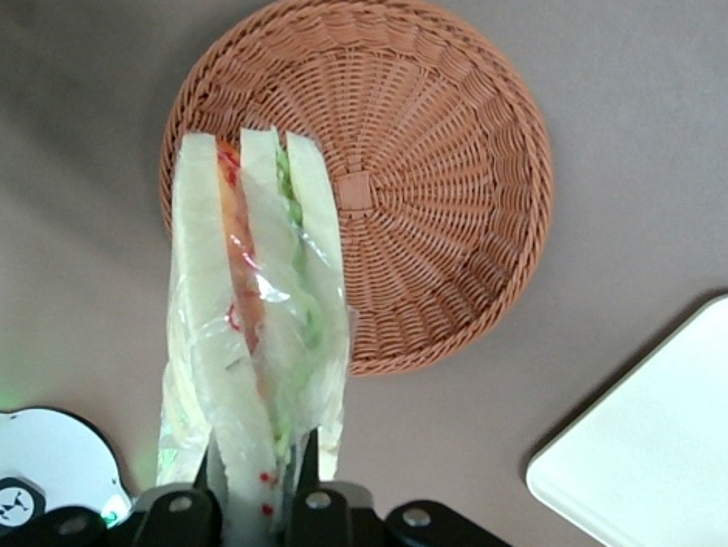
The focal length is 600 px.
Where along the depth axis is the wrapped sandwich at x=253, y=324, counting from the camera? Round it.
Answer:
~15 cm
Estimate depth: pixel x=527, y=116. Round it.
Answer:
~41 cm
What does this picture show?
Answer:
A gripper holds a sandwich in clear wrapping over a grey surface, with a round woven basket behind it, a pale flat object with rounded corners to the right and part of a white rounded object at the lower left.
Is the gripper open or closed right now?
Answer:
Closed around an item
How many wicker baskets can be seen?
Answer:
There is one wicker basket.
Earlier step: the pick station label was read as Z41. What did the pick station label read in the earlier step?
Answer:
The pick station label read Z41.
